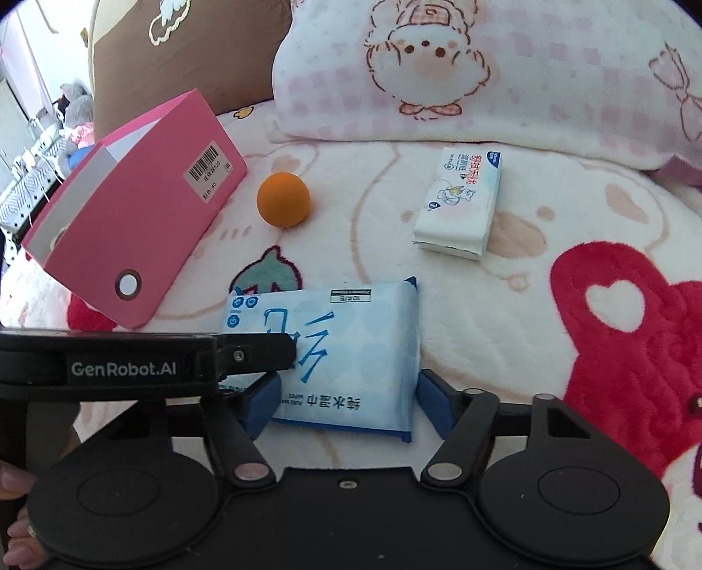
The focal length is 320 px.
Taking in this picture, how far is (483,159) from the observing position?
0.185m

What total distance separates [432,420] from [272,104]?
44.5 centimetres

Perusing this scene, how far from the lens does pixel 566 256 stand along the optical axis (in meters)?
0.156

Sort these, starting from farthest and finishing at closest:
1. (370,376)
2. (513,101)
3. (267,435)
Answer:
(513,101)
(267,435)
(370,376)

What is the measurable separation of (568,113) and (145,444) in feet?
0.964

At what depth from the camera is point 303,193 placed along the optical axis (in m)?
0.225

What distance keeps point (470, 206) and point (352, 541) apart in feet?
0.581

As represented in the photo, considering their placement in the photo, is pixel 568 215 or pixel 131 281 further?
pixel 131 281

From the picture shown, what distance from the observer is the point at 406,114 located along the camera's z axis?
23.7cm

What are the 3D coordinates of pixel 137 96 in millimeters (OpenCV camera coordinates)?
(-392, -388, 423)

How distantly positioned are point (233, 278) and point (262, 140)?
20.2cm

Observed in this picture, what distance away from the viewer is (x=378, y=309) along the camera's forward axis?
0.469 ft

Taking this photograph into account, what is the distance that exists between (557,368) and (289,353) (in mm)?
124

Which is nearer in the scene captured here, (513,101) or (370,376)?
(370,376)

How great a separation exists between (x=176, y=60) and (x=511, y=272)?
54.0 cm

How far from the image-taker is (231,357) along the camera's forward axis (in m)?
0.111

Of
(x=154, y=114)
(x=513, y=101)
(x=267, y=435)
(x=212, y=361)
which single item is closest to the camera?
(x=212, y=361)

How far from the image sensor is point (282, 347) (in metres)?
0.134

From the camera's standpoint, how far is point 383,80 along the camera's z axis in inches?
8.82

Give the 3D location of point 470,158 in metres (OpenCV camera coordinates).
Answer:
(0.081, -0.096, 0.190)

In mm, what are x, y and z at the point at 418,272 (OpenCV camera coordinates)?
(40, -18, 185)

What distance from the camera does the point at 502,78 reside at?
18.1 cm

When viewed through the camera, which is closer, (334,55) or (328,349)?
(328,349)
